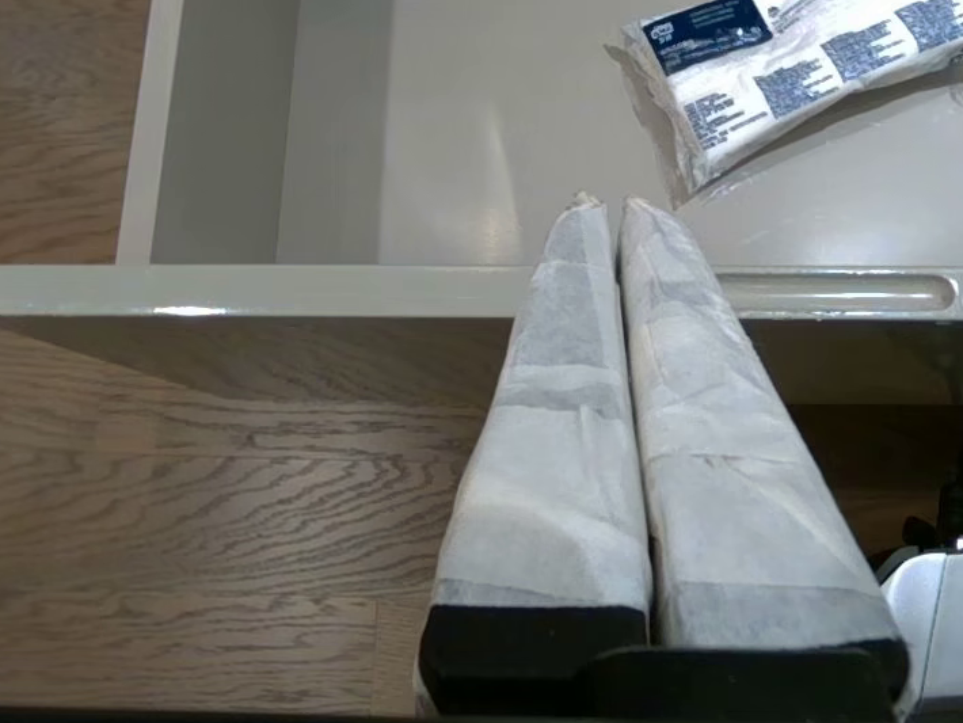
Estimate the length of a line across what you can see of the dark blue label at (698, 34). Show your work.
Physical size: about 6.8 cm
Opposite edges: (654, 50), (759, 13)
Apparent size = sqrt((759 - 654)^2 + (50 - 13)^2) = 111 px
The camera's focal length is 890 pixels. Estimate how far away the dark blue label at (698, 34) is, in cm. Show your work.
Depth = focal length * physical size / apparent size = 890 * 6.8 / 111 = 54.5 cm
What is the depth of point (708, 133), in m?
0.503
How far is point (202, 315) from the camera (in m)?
0.310
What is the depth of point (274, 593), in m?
0.852
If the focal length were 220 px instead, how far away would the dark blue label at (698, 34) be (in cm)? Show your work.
Depth = focal length * physical size / apparent size = 220 * 6.8 / 111 = 13.5 cm
